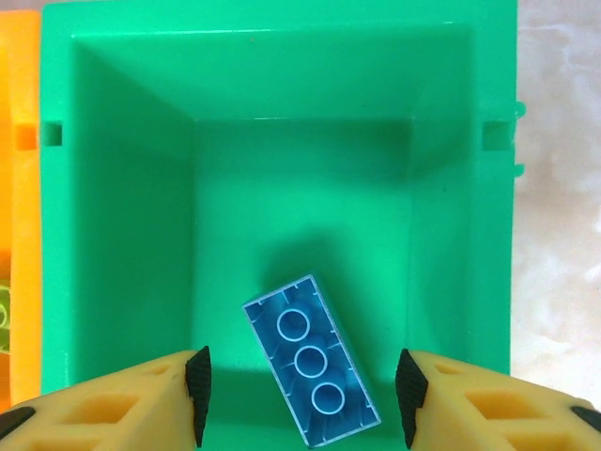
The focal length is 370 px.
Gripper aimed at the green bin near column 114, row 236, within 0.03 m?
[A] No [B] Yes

A

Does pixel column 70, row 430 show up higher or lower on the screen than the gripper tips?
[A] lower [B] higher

A

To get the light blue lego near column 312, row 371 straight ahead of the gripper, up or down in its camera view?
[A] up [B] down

B

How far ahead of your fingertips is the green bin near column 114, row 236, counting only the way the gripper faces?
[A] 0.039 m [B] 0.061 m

A

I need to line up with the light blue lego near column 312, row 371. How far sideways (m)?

right: 0.004 m

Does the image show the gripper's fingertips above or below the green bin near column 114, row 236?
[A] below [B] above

A

